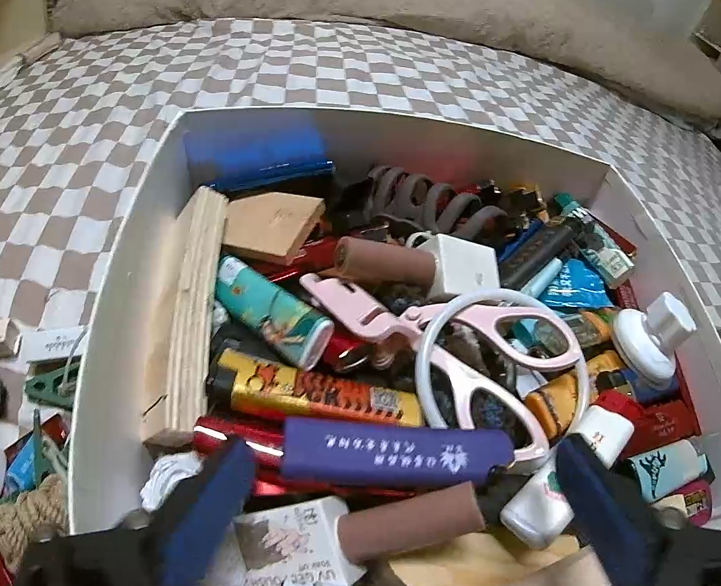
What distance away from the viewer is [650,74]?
27.15 inches

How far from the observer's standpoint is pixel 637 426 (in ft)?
0.45

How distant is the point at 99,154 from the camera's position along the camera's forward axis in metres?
0.32

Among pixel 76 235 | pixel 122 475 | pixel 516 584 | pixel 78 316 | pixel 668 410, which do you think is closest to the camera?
pixel 516 584

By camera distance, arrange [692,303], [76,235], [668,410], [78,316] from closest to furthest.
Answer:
[668,410]
[692,303]
[78,316]
[76,235]

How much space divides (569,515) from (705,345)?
15.9 centimetres

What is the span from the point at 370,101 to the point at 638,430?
44.9 centimetres

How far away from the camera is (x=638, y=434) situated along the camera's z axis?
0.442ft

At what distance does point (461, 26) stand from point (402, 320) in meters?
0.81

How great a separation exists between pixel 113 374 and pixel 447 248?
15.4 cm

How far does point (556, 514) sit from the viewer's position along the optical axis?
0.342ft

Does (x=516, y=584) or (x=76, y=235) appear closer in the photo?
(x=516, y=584)

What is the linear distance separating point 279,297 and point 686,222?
0.65m

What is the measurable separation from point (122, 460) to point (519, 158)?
0.921 feet

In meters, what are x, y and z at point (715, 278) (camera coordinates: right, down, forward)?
(0.514, -0.038, 0.383)

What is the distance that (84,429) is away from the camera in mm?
92

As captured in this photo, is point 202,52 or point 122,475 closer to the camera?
point 122,475

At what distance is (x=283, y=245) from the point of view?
0.18m

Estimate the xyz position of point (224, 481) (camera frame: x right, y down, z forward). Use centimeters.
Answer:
(-3.7, 4.8, 8.8)

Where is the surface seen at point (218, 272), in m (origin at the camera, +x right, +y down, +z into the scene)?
(-0.070, -0.011, 0.181)

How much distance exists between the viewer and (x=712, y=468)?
0.462ft

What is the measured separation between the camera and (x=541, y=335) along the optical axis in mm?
163

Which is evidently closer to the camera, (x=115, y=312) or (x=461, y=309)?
(x=115, y=312)
